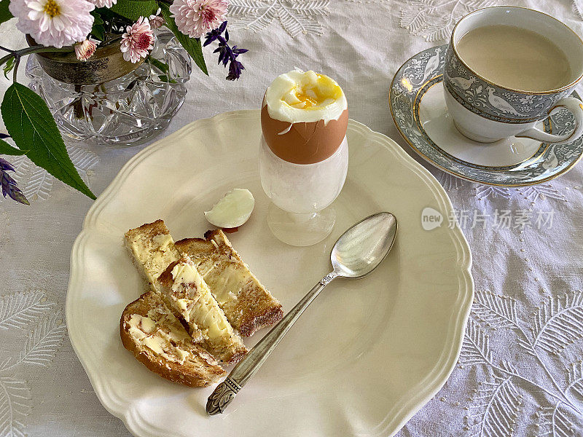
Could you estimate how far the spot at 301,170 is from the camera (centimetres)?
I'd estimate 40.6 centimetres.
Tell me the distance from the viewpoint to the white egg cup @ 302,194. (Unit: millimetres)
Roughly 422 millimetres from the viewpoint.
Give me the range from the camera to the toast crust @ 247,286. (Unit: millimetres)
It's roughly 414 millimetres from the lens.
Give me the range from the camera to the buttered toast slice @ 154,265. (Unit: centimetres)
41.6 centimetres or so.
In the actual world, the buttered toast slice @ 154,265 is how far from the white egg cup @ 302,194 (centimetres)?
Approximately 8.7 centimetres.
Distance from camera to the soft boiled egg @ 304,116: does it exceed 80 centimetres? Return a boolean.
false
